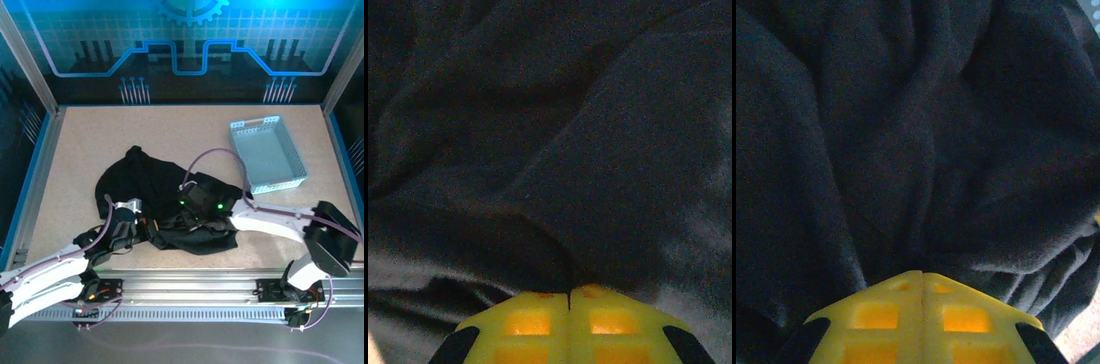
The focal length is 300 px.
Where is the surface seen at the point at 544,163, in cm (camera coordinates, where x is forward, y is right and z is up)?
(12.0, -0.2, 0.7)

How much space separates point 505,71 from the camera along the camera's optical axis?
0.136 metres

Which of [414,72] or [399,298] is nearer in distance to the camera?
[399,298]

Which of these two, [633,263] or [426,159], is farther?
[426,159]

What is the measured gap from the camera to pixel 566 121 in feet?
0.438

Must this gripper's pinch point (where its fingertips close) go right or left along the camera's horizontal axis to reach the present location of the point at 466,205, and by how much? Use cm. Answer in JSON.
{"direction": "left", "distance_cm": 3.8}

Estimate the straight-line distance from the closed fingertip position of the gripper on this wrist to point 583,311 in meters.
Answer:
0.024

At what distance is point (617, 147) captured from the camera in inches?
4.72

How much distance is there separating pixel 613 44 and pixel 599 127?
42 mm

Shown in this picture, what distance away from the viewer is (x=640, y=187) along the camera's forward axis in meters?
0.116

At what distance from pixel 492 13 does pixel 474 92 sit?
0.038 metres

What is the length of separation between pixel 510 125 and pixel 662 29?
82 mm

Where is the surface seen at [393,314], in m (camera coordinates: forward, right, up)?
(0.125, -0.065, -0.055)

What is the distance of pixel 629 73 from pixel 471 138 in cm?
7.6

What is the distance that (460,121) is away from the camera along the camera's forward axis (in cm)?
13.9

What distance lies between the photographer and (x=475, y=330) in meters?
0.063

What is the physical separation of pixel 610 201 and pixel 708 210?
40 millimetres

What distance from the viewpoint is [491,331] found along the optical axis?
6.3cm

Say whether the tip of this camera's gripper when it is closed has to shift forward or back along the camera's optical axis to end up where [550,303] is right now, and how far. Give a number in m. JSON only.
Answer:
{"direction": "back", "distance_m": 0.019}

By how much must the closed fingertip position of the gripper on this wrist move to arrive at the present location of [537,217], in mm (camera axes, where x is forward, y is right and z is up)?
(15, -11, 23)

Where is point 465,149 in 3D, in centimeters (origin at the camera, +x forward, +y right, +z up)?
(13.6, -3.8, 1.5)

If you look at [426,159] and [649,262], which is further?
[426,159]

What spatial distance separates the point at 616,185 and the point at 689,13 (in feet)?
0.290

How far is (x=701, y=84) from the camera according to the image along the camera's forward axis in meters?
0.125

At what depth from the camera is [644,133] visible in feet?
0.396
